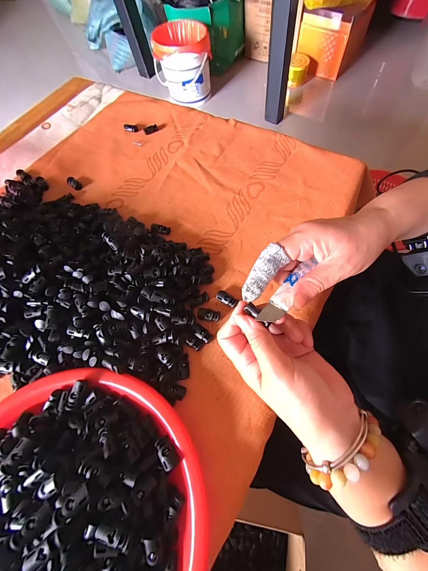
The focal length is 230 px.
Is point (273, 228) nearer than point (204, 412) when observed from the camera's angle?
No

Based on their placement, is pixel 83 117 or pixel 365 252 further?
pixel 83 117

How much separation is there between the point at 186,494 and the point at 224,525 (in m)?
0.052

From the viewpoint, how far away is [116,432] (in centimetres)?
23.9

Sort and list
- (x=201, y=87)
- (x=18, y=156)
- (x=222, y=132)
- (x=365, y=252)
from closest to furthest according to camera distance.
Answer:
(x=365, y=252), (x=222, y=132), (x=18, y=156), (x=201, y=87)

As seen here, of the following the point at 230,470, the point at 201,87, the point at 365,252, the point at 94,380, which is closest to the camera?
the point at 365,252

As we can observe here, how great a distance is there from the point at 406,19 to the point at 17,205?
231.6 centimetres

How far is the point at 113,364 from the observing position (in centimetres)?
26.3

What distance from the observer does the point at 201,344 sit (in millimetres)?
280

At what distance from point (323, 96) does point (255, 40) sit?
50.9 centimetres

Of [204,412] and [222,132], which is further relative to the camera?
[222,132]

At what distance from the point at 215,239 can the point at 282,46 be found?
115.4 centimetres

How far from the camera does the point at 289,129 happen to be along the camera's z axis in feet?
4.655

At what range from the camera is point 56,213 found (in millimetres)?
383

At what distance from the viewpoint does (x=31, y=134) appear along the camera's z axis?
48.1 cm

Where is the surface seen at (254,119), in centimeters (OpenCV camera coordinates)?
(32.1, -125.1, 165.4)

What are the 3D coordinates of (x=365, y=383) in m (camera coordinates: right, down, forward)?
(0.190, 0.119, 0.277)

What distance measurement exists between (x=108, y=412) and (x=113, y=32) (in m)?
1.958

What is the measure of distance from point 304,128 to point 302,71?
0.301 metres

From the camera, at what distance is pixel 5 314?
302 mm

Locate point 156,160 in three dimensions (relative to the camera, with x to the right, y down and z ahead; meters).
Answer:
(-0.096, -0.225, 0.417)

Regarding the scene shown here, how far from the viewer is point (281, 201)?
347mm

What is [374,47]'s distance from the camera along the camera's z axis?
1276 millimetres
